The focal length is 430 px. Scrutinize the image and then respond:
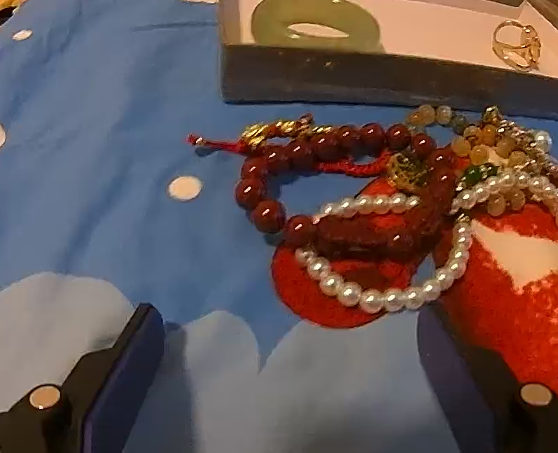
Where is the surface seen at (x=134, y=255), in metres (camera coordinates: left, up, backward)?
(0.050, -0.011, -0.145)

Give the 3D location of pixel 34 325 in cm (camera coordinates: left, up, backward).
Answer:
(7.9, -3.3, -12.2)

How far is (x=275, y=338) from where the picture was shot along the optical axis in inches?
5.19

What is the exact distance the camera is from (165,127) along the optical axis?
189 millimetres

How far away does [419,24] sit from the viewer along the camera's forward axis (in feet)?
0.96

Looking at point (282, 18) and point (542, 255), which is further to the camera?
point (282, 18)

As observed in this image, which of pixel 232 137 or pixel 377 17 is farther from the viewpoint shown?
pixel 377 17

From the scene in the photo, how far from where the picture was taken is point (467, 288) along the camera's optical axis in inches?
5.87

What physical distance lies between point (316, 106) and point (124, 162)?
97 millimetres

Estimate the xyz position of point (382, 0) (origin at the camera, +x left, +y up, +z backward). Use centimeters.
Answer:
(-8.6, 18.8, -31.7)

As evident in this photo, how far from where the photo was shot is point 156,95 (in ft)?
0.67

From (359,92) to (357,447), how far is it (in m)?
0.16

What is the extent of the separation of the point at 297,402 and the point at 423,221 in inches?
3.02

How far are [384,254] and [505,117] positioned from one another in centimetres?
14.0

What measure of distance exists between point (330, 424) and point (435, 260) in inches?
2.95

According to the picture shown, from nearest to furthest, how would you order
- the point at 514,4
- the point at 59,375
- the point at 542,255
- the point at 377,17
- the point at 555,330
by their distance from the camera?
the point at 59,375 < the point at 555,330 < the point at 542,255 < the point at 377,17 < the point at 514,4

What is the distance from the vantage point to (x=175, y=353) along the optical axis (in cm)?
12.4

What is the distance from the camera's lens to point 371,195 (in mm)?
175

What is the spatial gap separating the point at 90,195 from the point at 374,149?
4.80 inches

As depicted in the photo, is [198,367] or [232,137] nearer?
[198,367]

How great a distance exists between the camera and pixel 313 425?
11.5 centimetres

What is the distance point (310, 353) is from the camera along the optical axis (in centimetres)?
12.9

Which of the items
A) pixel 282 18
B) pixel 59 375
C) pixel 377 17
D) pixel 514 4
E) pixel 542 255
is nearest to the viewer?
pixel 59 375
